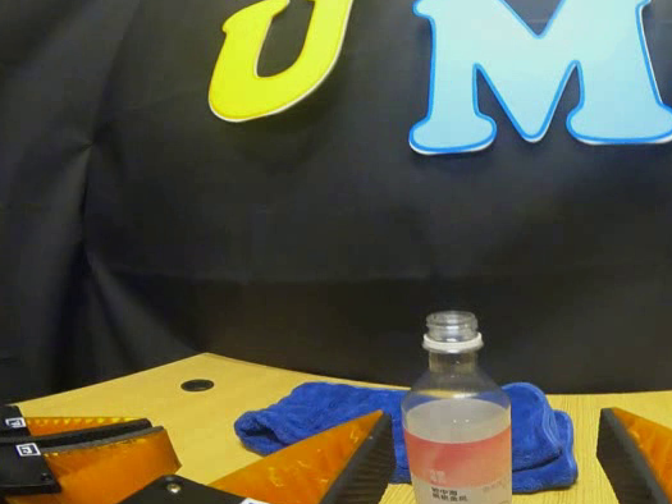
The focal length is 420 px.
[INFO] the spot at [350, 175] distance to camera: 0.582 m
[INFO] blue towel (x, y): [333, 412]
